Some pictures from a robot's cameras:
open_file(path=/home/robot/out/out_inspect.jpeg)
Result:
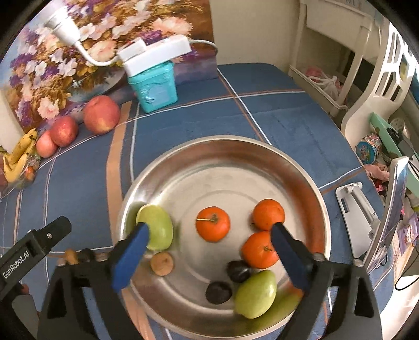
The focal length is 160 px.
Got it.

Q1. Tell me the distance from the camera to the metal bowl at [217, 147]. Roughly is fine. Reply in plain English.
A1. The camera sees the metal bowl at [217, 147] at a depth of 20 cm.

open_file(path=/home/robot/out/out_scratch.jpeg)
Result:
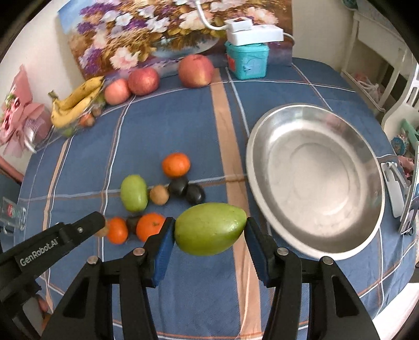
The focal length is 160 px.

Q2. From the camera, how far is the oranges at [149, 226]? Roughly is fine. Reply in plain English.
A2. The distance from the camera to the oranges at [149, 226] comes out to 17 cm.

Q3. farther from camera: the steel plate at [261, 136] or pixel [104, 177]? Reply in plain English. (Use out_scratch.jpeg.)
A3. Of the steel plate at [261, 136] and pixel [104, 177], the camera is farther from pixel [104, 177].

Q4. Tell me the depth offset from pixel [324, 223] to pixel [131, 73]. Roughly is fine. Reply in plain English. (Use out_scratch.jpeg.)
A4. The offset in depth of pixel [131, 73] relative to pixel [324, 223] is 13 cm.

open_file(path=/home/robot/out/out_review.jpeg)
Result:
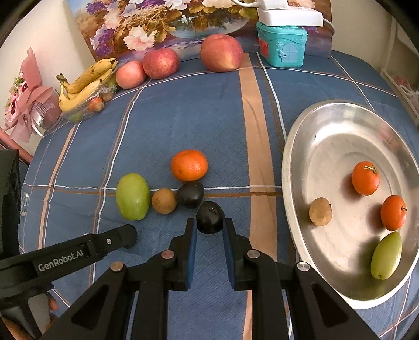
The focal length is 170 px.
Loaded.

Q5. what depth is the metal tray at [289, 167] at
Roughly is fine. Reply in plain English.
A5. In camera coordinates, the metal tray at [289, 167] has a depth of 13 cm.

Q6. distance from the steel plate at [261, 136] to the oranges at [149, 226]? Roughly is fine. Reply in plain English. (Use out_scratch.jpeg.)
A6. The 3D distance between the steel plate at [261, 136] and the oranges at [149, 226] comes to 18 cm.

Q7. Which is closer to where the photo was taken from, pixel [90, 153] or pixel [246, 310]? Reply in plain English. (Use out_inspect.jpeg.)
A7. In the comparison between pixel [90, 153] and pixel [246, 310], the closer to the camera is pixel [246, 310].

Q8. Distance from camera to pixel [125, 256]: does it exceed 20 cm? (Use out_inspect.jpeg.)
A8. No.

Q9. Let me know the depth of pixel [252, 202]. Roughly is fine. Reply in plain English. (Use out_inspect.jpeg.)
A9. In camera coordinates, pixel [252, 202] has a depth of 19 cm.

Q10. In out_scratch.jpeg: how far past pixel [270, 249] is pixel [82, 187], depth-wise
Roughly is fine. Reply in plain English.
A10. Relative to pixel [270, 249], pixel [82, 187] is further back by 17 cm.

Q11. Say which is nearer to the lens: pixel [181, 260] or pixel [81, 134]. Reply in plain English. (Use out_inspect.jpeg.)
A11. Looking at pixel [181, 260] and pixel [81, 134], the camera sits closer to pixel [181, 260].

